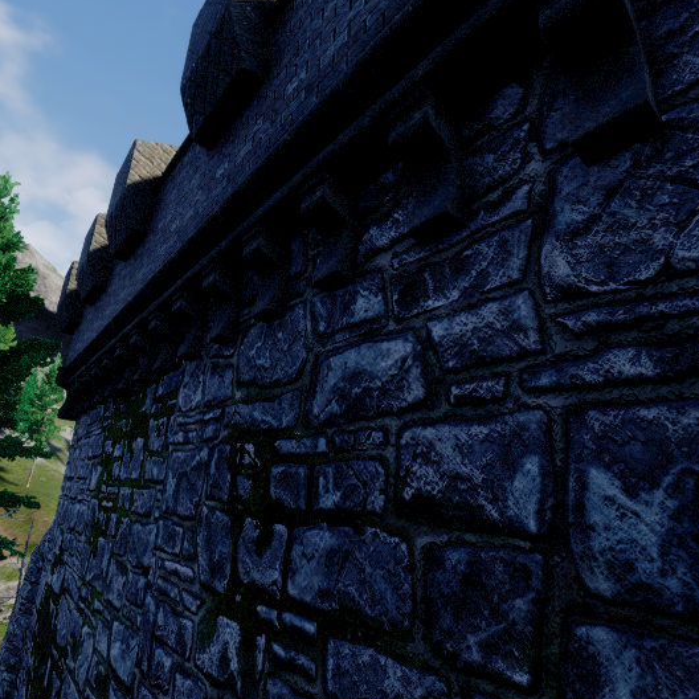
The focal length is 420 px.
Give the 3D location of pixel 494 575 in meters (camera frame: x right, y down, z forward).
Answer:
(0.68, 1.07, 2.00)

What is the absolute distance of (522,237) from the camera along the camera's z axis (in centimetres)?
233

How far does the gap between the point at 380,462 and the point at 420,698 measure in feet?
3.94

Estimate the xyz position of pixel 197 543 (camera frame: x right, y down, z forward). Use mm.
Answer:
(-1585, 2022, 4338)

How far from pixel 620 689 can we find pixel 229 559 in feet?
10.3

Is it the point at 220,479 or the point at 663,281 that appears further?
the point at 220,479

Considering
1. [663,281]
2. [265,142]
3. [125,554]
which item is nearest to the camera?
[663,281]

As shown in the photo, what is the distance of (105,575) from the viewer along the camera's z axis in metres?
6.42

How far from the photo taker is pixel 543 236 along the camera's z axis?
2.23 m

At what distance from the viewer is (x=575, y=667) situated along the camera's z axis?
1685 millimetres

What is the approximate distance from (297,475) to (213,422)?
1793 mm

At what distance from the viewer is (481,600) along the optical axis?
202cm

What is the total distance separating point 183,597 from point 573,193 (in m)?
4.89

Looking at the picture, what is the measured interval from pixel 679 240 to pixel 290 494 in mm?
2882

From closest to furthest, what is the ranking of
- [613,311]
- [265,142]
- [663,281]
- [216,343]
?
[663,281]
[613,311]
[265,142]
[216,343]

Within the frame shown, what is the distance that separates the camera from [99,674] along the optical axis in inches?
221

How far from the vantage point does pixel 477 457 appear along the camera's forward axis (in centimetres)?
221

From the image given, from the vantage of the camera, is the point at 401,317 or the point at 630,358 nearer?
the point at 630,358

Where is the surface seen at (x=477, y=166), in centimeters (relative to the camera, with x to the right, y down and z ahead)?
(79, -114, 269)

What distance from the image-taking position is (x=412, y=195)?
3.08 metres

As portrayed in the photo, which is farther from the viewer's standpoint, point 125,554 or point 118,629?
point 125,554

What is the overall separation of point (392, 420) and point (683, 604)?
1.57 metres

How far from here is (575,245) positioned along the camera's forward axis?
2095mm
